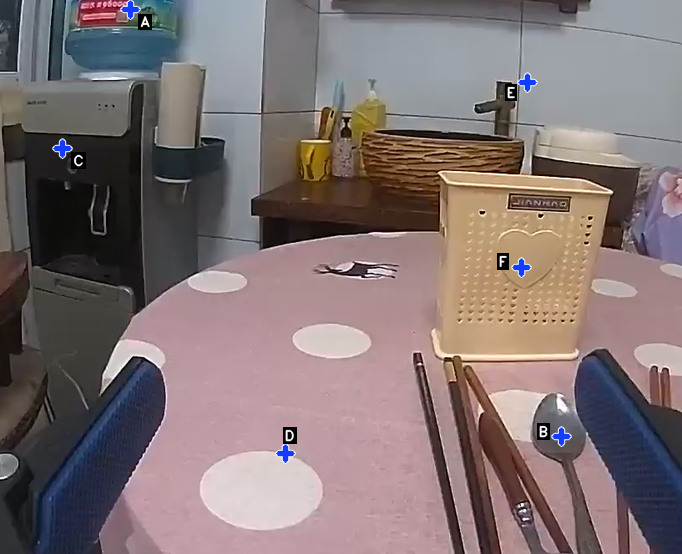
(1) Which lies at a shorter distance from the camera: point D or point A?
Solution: point D
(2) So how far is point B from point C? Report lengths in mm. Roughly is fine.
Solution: 1013
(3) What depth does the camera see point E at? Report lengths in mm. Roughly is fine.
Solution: 1298
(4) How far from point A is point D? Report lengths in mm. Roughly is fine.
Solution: 934
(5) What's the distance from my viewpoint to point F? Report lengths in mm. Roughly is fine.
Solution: 400
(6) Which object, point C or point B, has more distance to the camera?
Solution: point C
